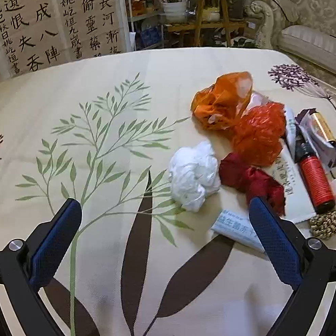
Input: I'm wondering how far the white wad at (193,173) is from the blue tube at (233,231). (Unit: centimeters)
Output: 5.3
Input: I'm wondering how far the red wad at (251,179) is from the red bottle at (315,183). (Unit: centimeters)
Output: 6.5
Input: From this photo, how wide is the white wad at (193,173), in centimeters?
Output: 3.7
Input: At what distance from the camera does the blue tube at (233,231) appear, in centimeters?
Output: 13.7
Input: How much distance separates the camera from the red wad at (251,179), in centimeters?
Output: 15.4
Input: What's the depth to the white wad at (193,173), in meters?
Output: 0.146
